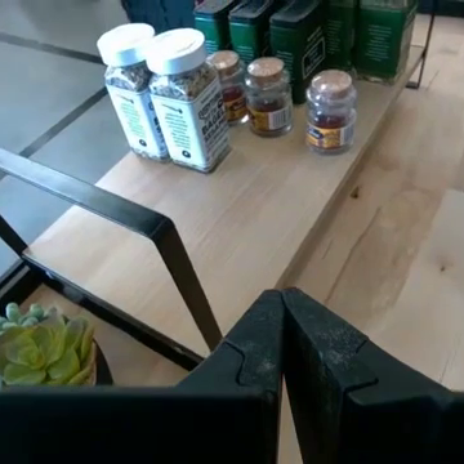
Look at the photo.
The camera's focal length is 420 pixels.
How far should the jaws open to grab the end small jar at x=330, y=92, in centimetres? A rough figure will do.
4 cm
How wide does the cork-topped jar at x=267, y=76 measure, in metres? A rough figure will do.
0.04 m
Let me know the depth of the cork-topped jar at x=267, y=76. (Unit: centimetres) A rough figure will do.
34 cm
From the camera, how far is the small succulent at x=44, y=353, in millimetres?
239 mm
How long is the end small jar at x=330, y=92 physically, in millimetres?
66 mm
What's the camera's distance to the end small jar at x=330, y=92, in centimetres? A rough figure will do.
32 cm
